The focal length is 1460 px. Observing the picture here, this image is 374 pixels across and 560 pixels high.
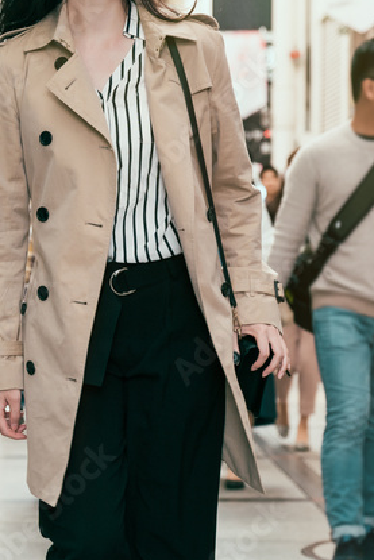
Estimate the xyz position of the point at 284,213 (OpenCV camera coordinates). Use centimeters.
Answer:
(34, -23, 516)

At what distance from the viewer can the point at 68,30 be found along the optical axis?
2.81 meters

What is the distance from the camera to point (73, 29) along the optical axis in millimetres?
2852

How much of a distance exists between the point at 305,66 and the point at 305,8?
85 cm

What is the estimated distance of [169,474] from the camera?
270 centimetres

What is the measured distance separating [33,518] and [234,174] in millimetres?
3762

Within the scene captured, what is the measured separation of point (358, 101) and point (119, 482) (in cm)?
277

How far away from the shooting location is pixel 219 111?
2834mm

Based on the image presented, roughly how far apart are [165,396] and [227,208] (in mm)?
410

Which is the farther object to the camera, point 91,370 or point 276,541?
point 276,541

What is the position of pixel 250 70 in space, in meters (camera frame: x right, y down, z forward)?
(0.77, -2.56, 18.08)

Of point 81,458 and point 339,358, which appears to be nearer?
point 81,458

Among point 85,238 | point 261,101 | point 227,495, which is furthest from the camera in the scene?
point 261,101

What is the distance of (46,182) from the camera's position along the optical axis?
2679 millimetres

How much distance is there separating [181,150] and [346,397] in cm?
240

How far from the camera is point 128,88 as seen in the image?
2.74 m

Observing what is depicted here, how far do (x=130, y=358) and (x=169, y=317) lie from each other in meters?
0.10

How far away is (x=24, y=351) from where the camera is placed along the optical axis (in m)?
2.71

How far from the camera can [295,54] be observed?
22.5 metres

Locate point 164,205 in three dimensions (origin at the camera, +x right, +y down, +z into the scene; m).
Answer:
(-0.04, -0.14, 2.71)

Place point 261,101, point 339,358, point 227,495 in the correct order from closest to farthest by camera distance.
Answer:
point 339,358 → point 227,495 → point 261,101

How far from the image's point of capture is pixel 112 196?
2641 mm

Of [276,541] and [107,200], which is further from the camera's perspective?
[276,541]
